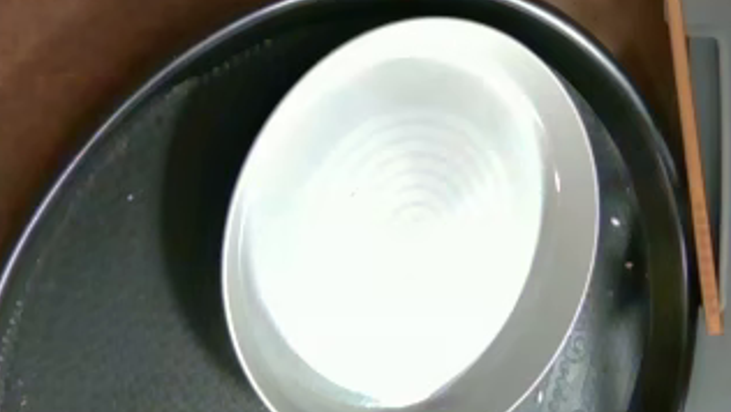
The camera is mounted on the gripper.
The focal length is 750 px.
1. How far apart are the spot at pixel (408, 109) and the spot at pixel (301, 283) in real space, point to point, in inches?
3.3
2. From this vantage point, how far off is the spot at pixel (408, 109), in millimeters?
316
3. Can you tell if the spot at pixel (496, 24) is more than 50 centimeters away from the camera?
No.
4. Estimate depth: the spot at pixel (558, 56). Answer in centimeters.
34.4
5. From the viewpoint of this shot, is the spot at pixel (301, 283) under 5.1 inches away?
No.
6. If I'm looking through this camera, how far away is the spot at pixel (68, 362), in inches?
10.4
